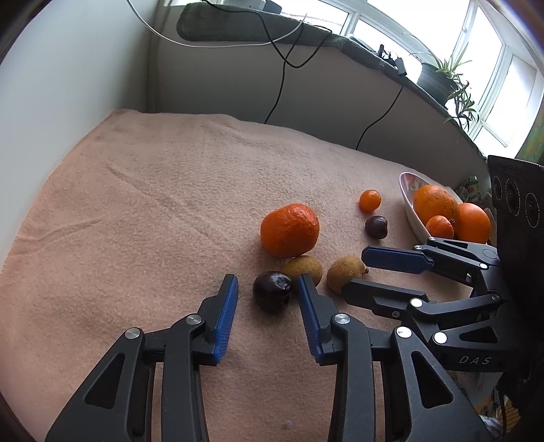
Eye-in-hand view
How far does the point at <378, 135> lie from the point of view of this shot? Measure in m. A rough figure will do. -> 0.44 m.
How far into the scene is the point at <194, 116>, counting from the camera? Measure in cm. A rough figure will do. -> 25 cm.
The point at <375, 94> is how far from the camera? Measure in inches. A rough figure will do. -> 14 in.
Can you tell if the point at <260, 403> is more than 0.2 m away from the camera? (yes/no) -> No.
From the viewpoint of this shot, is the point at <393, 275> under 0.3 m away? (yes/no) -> Yes.
